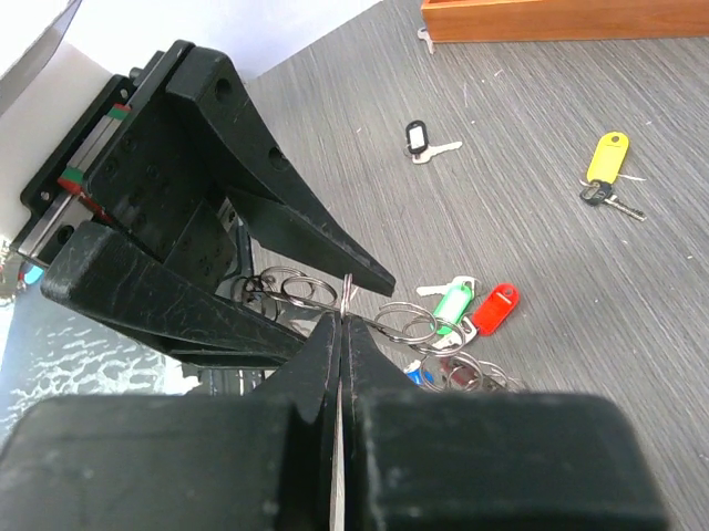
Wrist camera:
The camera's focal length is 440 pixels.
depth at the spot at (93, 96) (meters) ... 0.125
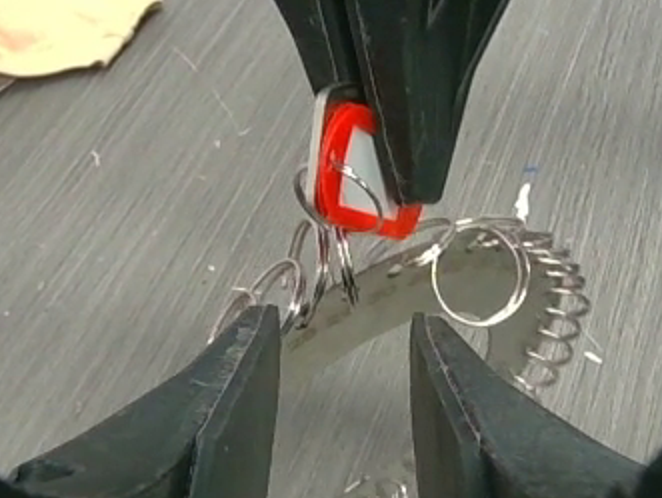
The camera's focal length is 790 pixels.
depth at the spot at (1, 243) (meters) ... 0.435
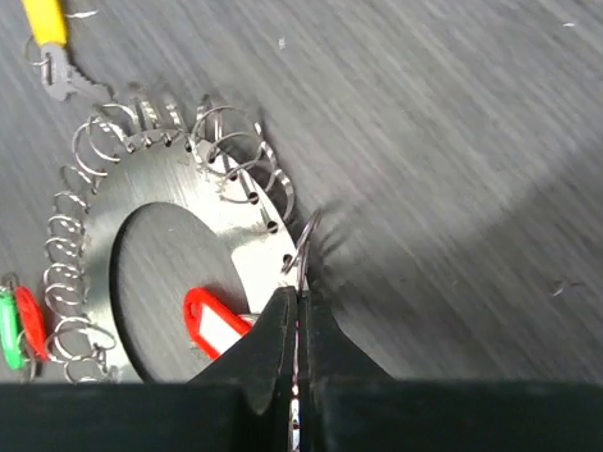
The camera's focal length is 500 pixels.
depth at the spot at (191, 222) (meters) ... 0.189
